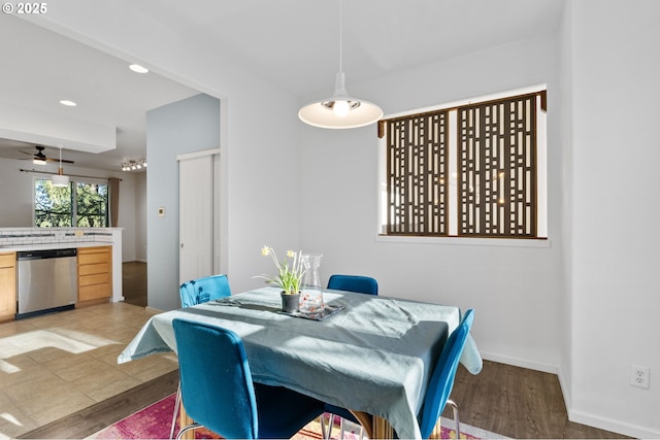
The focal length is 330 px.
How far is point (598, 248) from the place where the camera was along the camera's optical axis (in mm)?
2086

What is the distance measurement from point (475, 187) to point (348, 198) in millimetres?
1377

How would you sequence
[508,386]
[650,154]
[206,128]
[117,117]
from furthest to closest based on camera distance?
[117,117] > [206,128] > [508,386] > [650,154]

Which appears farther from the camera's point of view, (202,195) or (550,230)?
(202,195)

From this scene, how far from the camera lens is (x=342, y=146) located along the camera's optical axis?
391 cm

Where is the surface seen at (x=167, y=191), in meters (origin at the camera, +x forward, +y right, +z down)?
(4.44, -2.16, -0.38)

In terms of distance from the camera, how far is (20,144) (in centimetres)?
654

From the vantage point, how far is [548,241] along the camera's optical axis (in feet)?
9.15

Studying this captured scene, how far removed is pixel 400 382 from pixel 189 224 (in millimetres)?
3679

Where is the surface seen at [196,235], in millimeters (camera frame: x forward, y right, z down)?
(4066, -1630, 189)

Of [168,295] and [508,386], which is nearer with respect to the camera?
[508,386]

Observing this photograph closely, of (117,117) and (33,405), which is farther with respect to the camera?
(117,117)

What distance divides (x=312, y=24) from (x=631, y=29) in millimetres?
2127

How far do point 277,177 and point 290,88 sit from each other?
3.57 ft

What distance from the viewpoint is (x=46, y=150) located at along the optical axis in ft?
24.0

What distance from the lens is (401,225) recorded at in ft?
11.8

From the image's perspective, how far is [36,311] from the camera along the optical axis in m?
4.51

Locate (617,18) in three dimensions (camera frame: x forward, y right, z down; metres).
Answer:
(2.03, 1.75, -1.23)

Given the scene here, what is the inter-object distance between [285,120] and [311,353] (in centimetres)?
329

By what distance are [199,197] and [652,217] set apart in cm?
407

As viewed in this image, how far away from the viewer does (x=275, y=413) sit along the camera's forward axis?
4.61ft

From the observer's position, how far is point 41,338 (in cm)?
360

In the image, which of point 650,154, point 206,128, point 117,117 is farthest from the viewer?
point 117,117
